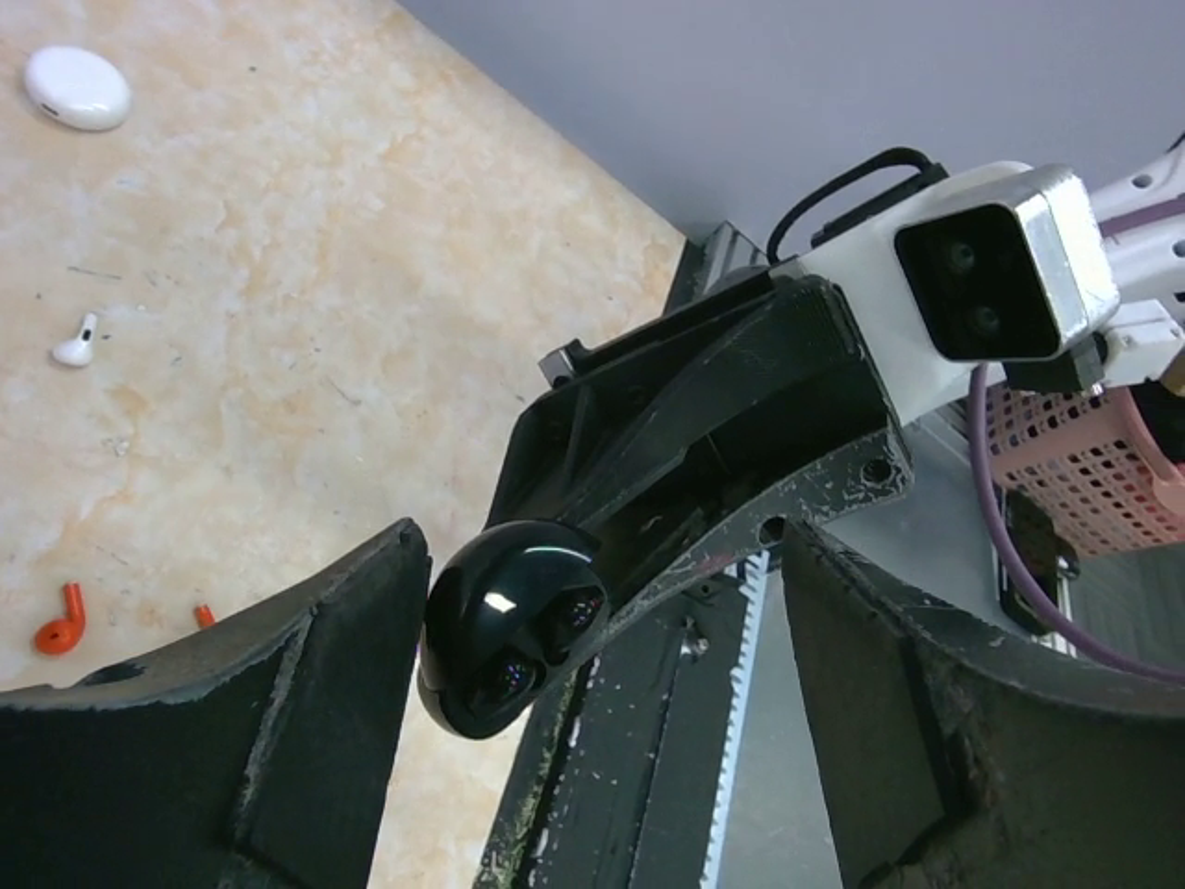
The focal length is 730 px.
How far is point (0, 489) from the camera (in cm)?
32.9
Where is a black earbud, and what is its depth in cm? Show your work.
Position in the image: (515, 601)
Opposite edges: (424, 701), (582, 534)
Span in pixels = √((582 - 424)² + (701 - 534)²) = 230 px
Actual span ≈ 4.9 cm
Distance from the camera = focal length × actual span / span in pixels = 730 × 4.9 / 230 = 15.6 cm
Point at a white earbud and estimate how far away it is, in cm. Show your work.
Position in the image: (71, 352)
Opposite edges: (62, 364), (95, 331)
Span in pixels = √((95 - 62)² + (364 - 331)²) = 47 px
Actual span ≈ 2.2 cm
Distance from the camera = focal length × actual span / span in pixels = 730 × 2.2 / 47 = 34.2 cm
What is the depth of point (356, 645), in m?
0.11
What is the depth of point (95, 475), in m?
0.35
